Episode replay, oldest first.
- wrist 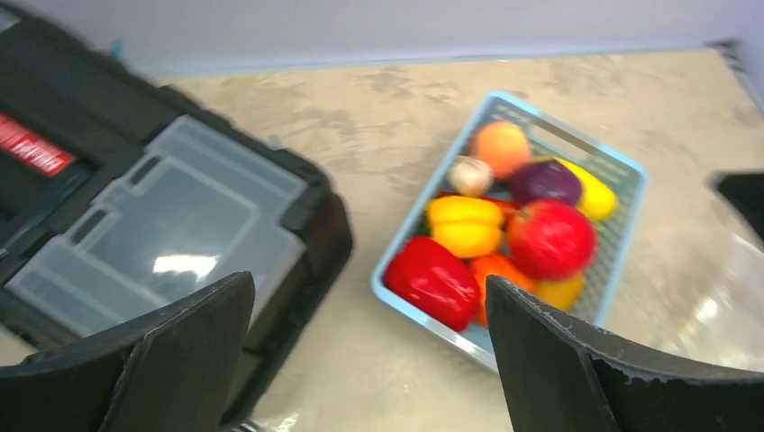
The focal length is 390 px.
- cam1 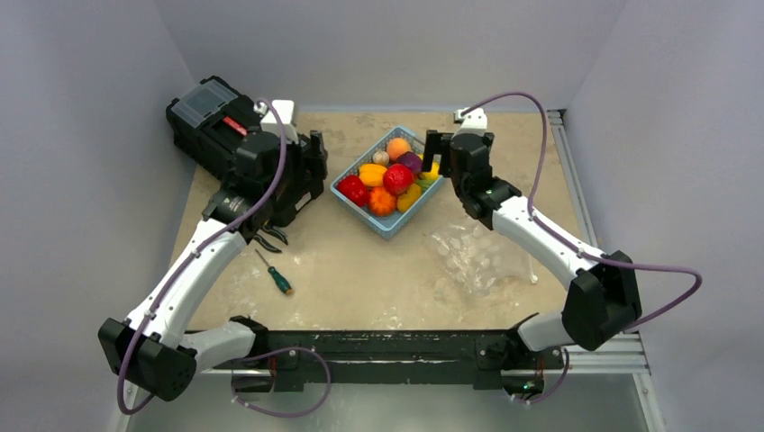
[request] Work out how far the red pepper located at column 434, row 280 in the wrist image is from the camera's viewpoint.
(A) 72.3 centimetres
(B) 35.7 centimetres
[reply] (B)
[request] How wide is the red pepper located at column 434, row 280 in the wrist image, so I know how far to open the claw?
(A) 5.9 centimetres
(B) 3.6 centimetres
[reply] (A)
